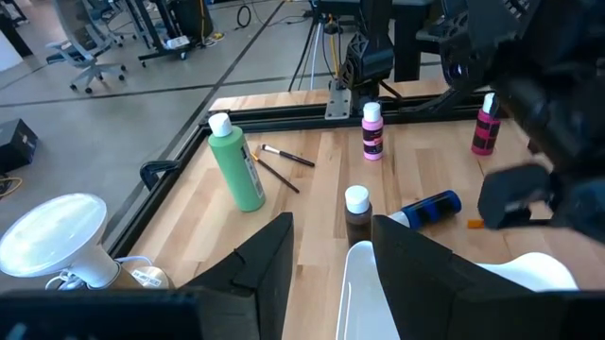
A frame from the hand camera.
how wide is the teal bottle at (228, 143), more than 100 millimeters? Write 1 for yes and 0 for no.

0

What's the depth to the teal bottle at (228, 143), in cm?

It's about 41.3 centimeters away.

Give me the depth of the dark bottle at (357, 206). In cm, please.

Somewhere near 35.0 centimeters.

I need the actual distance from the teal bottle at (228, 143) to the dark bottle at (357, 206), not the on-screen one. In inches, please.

Roughly 7.6 inches in a straight line.

